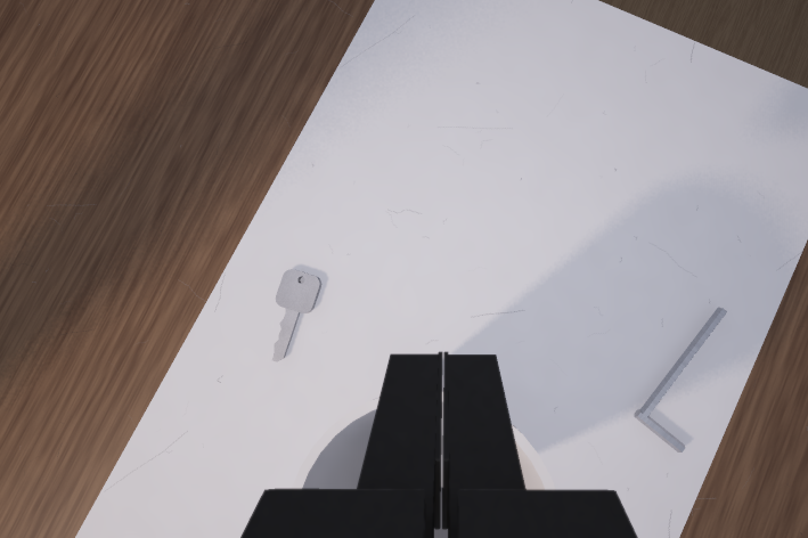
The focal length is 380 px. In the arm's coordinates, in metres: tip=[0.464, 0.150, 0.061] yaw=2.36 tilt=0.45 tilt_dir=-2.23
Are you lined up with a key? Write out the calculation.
Key: pixel (294, 304)
Spot straight below the gripper: (455, 338)
Offset right in the image ≈ -0.090 m
Offset up in the image ≈ 0.017 m
Image right, in the arm's axes = (cos(yaw), sin(yaw)) = (cos(2.36), sin(2.36)) = (-0.710, 0.704)
Image up, in the arm's axes = (-sin(yaw), cos(yaw)) = (-0.704, -0.710)
Move = offset right × image right + offset up × image up = -0.090 × (-0.710, 0.704) + 0.017 × (-0.704, -0.710) = (0.052, -0.075) m
New position = tip + move = (0.464, 0.150) + (0.052, -0.075) = (0.516, 0.075) m
Distance to move = √(0.052² + (-0.075)²) = 0.091 m
Lined up (within 0.02 m)? 0.091 ≥ 0.02, so no
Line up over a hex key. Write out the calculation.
Hex key: pixel (671, 378)
Spot straight below the gripper: (455, 338)
Offset right in the image ≈ 0.113 m
Offset up in the image ≈ -0.019 m
Image right, in the arm's axes = (cos(yaw), sin(yaw)) = (cos(2.36), sin(2.36)) = (-0.710, 0.704)
Image up, in the arm's axes = (-sin(yaw), cos(yaw)) = (-0.704, -0.710)
Move = offset right × image right + offset up × image up = 0.113 × (-0.710, 0.704) + (-0.019) × (-0.704, -0.710) = (-0.067, 0.093) m
New position = tip + move = (0.464, 0.150) + (-0.067, 0.093) = (0.397, 0.243) m
Distance to move = √((-0.067)² + 0.093²) = 0.115 m
Lined up to begin with (within 0.02 m)? 0.115 ≥ 0.02, so no
